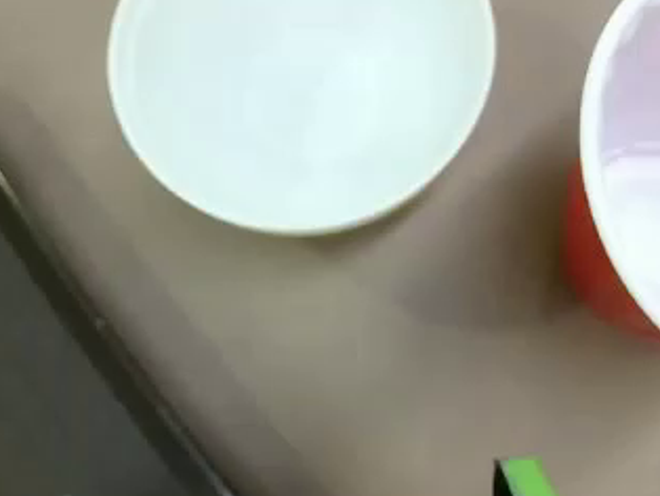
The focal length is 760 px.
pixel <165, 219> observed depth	0.25 meters
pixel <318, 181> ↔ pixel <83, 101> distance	0.09 meters
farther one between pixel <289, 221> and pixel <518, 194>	pixel <518, 194>
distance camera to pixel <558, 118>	0.27 meters
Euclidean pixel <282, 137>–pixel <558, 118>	0.10 meters
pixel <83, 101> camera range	0.26 meters
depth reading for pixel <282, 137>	0.24 meters
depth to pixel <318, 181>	0.24 meters
